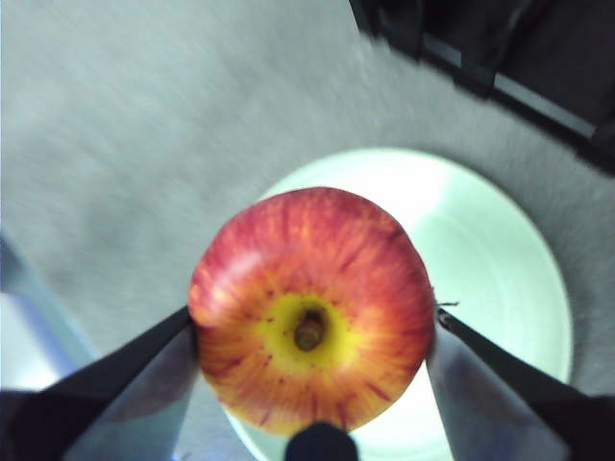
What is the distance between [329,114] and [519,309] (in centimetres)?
17.3

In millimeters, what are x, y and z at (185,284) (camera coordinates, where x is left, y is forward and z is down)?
(92, 309, 40)

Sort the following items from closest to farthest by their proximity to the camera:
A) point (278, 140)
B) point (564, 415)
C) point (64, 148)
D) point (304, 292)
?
point (564, 415) < point (304, 292) < point (278, 140) < point (64, 148)

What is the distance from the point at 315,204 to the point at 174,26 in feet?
1.048

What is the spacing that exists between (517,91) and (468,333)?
0.624ft

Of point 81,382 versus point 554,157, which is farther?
point 554,157

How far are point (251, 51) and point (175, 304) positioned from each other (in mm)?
198

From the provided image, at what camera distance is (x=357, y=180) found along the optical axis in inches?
10.64

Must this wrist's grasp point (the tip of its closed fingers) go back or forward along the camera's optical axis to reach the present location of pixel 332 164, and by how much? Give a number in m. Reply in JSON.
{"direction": "forward", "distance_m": 0.134}

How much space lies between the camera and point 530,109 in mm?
250

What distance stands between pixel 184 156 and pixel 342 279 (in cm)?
25.8

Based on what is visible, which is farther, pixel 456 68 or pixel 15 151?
pixel 15 151

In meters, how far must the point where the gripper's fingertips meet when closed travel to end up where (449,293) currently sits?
0.146

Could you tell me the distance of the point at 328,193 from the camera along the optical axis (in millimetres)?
114

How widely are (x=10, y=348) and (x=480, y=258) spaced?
0.363m

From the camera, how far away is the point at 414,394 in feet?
0.819

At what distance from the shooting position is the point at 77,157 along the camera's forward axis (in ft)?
1.190

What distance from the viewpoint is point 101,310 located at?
1.069 ft

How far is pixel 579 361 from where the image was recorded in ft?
0.761

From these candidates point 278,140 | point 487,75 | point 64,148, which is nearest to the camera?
point 487,75

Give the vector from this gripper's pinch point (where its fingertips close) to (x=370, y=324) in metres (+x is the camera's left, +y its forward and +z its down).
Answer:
(-0.014, -0.027, -0.002)

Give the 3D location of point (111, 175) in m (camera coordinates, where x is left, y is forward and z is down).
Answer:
(0.163, 0.348, -0.043)

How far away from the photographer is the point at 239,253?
108mm

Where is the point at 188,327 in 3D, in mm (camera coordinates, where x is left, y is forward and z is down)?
(33, 112, 26)

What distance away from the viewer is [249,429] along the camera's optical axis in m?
0.252

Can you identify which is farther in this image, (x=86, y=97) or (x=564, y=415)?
(x=86, y=97)

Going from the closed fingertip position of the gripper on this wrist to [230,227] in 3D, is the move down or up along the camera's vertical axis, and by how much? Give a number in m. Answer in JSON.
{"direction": "up", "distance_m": 0.026}
